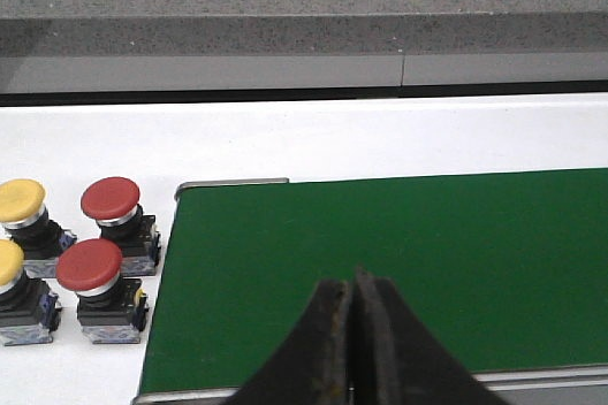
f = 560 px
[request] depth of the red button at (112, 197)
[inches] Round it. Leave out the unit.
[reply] 15
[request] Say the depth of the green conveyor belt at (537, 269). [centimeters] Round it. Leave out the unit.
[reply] 35
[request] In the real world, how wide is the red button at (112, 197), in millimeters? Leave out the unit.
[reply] 36
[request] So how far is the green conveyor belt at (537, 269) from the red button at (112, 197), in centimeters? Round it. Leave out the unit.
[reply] 28
